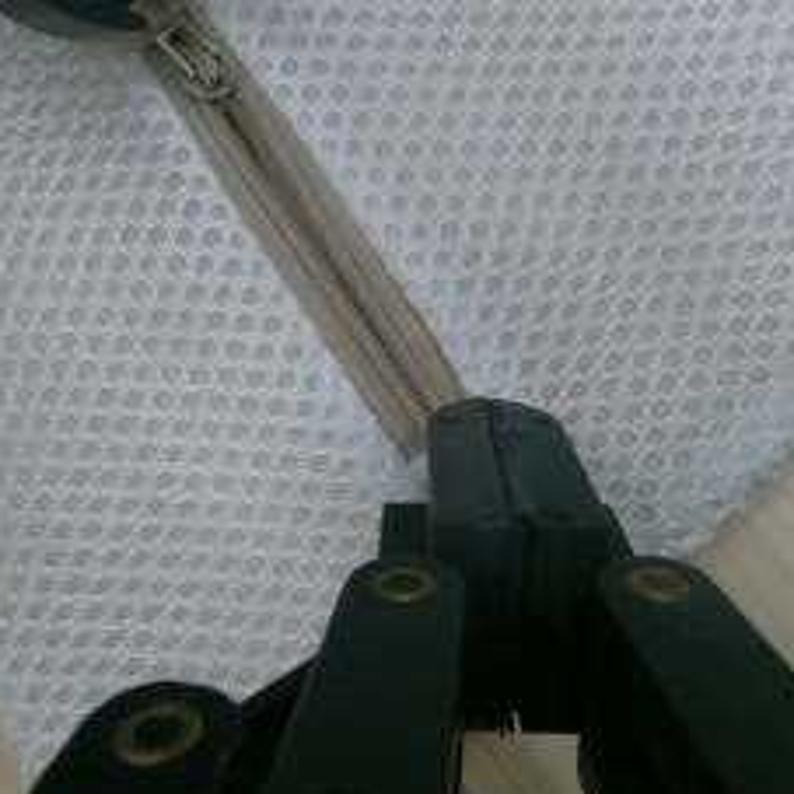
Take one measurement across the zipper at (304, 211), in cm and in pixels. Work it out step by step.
Actual size ≈ 1.4 cm
Edge pixels: (261, 240), (334, 192)
Size in the image = √((334 - 261)² + (240 - 192)²) = 87 px
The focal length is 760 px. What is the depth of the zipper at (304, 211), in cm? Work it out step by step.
Distance = focal length · actual size / size in the image = 760 · 1.4 / 87 = 12.2 cm
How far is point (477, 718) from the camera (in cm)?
7.6
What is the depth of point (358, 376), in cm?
11.5
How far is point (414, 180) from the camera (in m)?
0.118
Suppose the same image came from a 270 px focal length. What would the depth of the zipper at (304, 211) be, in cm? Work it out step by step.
Distance = focal length · actual size / size in the image = 270 · 1.4 / 87 = 4.3 cm
